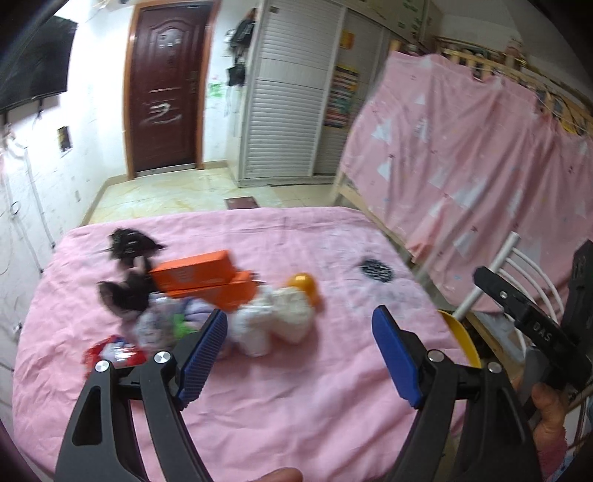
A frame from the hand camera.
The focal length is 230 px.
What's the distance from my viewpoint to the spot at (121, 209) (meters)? 1.529
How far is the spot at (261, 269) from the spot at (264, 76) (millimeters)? 1869
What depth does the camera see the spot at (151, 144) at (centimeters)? 188.3
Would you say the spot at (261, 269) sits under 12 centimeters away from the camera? no
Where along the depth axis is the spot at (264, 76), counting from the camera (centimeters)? 143.5
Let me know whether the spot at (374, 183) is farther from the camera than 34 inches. yes
